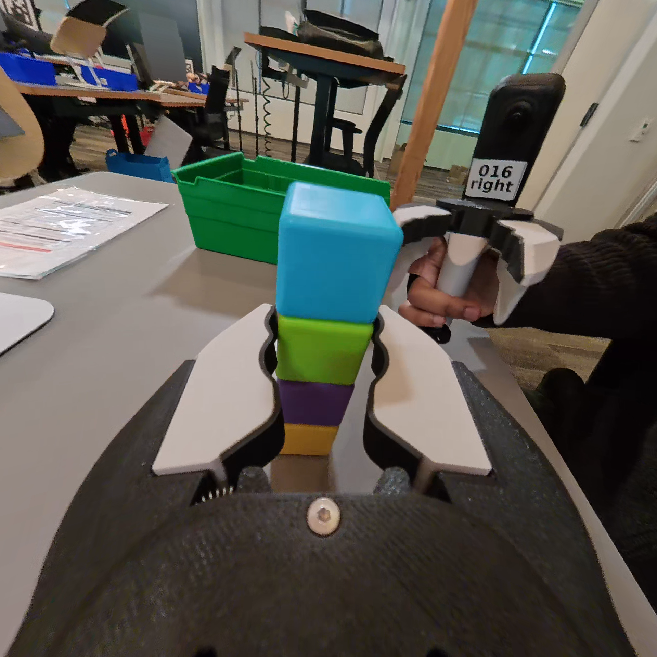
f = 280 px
pixel (518, 351) distance from pixel (322, 207) (m) = 1.795
nearest pick (pixel (226, 33), the grey table seen at (106, 337)) = grey table seen at (106, 337)
depth to the green bin seen at (227, 202) (m) = 0.351
viewer distance to the laminated sheet seen at (71, 220) (m) = 0.418
pixel (550, 413) depth value (m) = 0.327
foreground pick, pixel (518, 351) vs pixel (192, 378) = pixel (192, 378)
direct distance the grey table seen at (106, 337)–the laminated sheet seen at (71, 220) (m) = 0.302
Euclidean distance pixel (226, 33) to the green bin seen at (227, 202) (m) = 6.724
